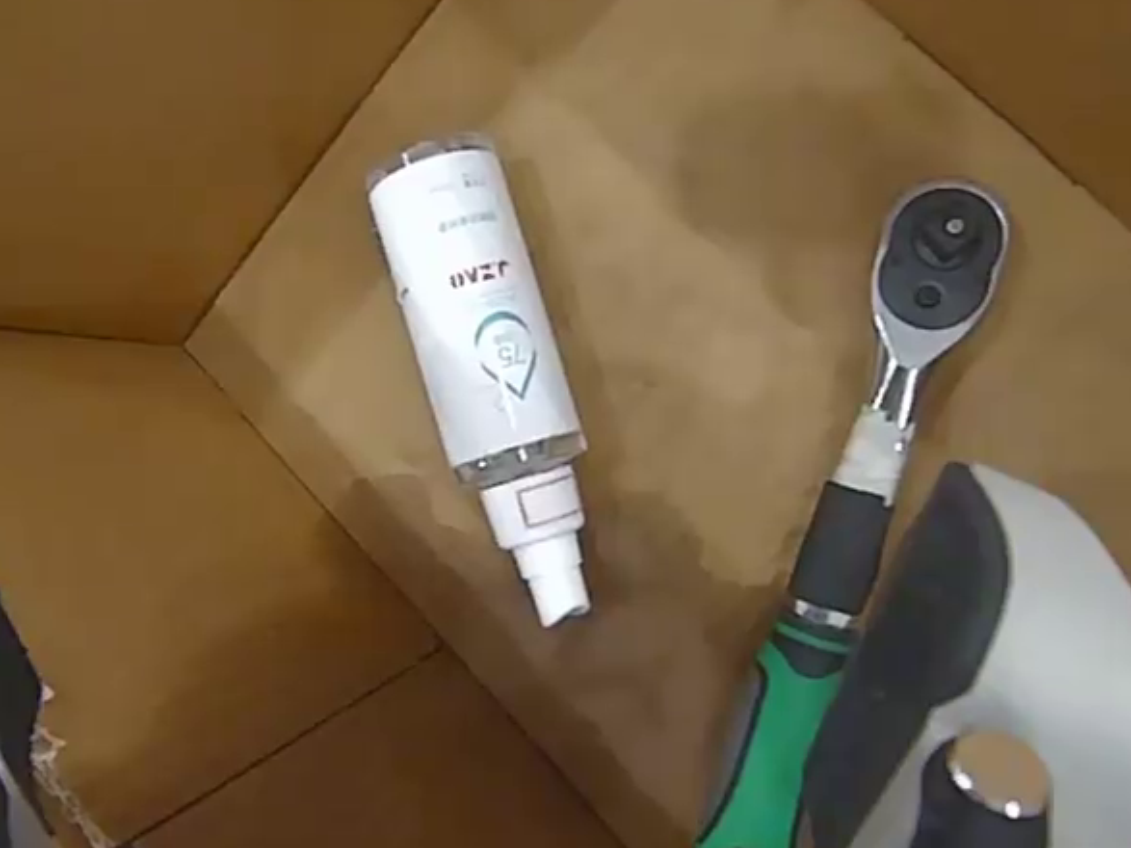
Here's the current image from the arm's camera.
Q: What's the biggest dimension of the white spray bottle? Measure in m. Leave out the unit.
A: 0.135
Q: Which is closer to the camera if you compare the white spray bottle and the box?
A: box
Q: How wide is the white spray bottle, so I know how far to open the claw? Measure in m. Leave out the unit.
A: 0.037
